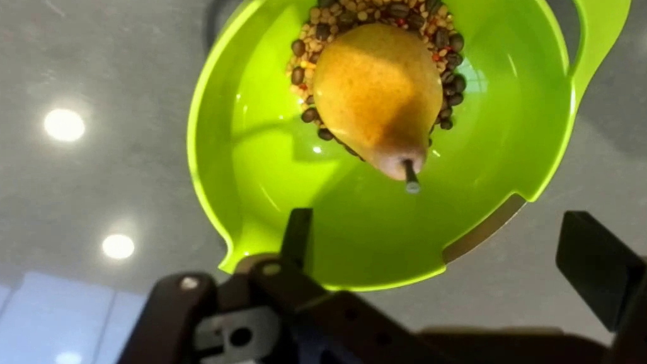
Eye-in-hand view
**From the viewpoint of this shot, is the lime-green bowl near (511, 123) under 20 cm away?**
no

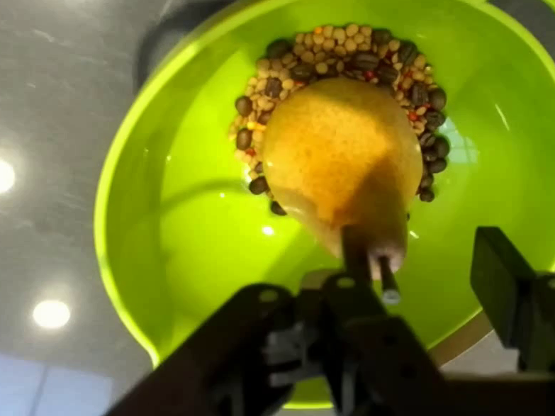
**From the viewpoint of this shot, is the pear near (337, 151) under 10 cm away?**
no

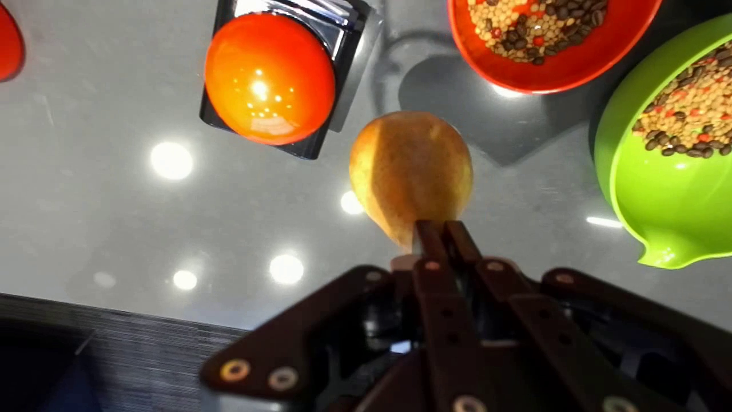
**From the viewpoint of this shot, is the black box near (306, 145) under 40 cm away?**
yes

